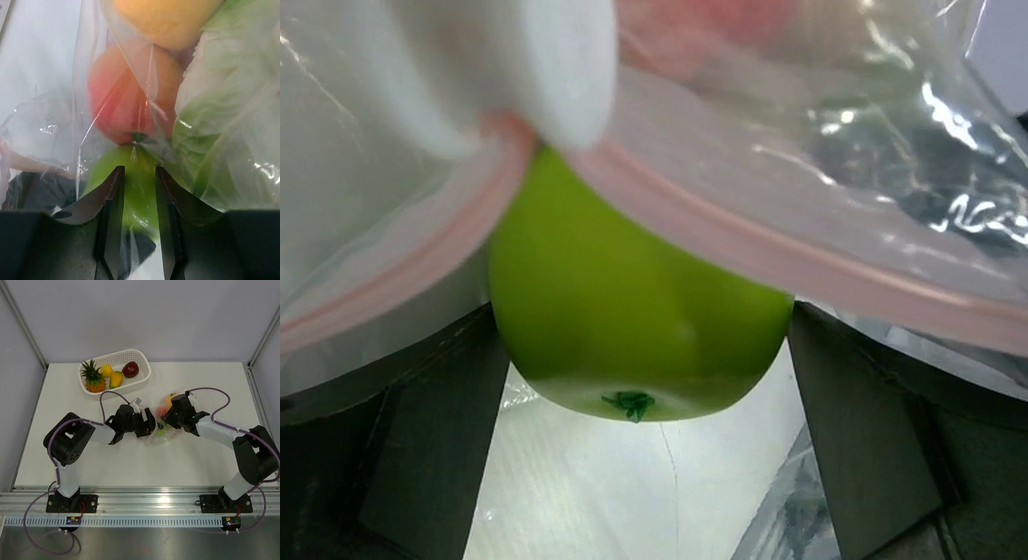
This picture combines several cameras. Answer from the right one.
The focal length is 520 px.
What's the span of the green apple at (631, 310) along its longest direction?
Probably 0.071 m.
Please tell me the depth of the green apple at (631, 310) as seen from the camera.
It's about 0.110 m away.
